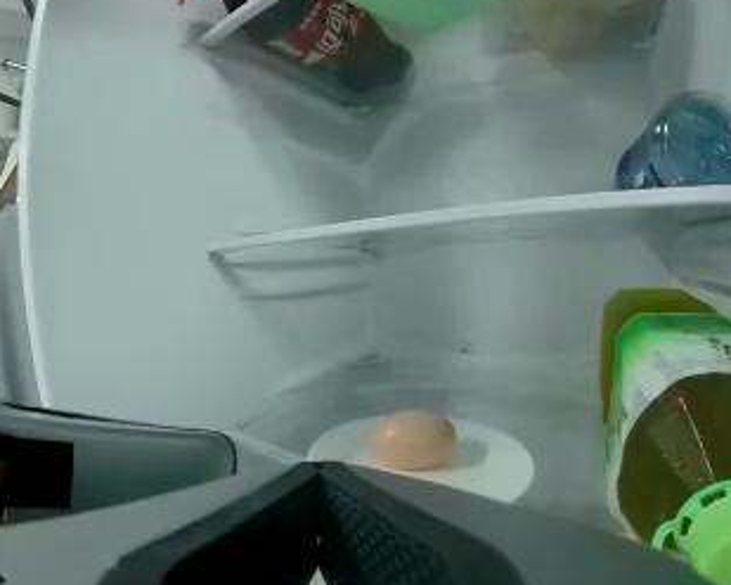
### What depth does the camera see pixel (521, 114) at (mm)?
393 mm

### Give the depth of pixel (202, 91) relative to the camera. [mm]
280 mm

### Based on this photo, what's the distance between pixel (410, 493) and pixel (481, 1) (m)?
0.358 m

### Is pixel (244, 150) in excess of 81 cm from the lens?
no

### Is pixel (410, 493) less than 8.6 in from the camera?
yes

